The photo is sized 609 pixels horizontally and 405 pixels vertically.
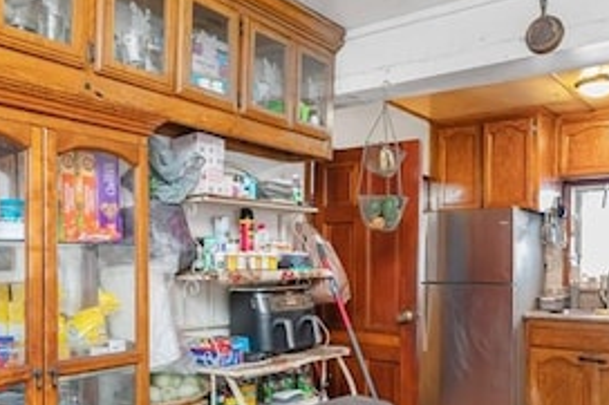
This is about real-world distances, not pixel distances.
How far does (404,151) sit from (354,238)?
593 mm

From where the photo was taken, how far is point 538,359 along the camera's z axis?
4.21m

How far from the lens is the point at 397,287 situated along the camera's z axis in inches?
133

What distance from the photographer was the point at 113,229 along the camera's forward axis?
2218 millimetres

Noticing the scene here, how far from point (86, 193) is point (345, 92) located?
154 cm

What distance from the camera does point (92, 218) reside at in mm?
2165

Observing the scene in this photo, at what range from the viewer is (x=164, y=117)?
2.35m

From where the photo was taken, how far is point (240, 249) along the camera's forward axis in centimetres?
276

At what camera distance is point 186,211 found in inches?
108

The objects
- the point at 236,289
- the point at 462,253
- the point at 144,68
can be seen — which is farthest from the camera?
the point at 462,253

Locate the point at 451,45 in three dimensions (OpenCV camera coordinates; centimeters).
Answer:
(69, -71, 282)

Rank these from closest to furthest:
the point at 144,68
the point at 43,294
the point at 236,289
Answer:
the point at 43,294
the point at 144,68
the point at 236,289

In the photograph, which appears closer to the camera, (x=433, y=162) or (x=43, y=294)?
(x=43, y=294)

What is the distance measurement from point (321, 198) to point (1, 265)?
2100mm

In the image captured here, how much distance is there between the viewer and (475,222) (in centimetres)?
432

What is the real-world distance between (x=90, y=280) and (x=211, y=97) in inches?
33.7

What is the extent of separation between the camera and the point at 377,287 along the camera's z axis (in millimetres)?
3471

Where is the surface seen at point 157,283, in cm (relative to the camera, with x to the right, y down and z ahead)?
(-58, 34, 253)

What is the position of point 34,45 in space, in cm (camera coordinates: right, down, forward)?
(-81, -47, 201)

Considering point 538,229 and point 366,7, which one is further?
point 538,229

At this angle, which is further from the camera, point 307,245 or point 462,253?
point 462,253

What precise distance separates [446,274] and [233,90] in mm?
2473

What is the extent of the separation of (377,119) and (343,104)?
2.71 feet
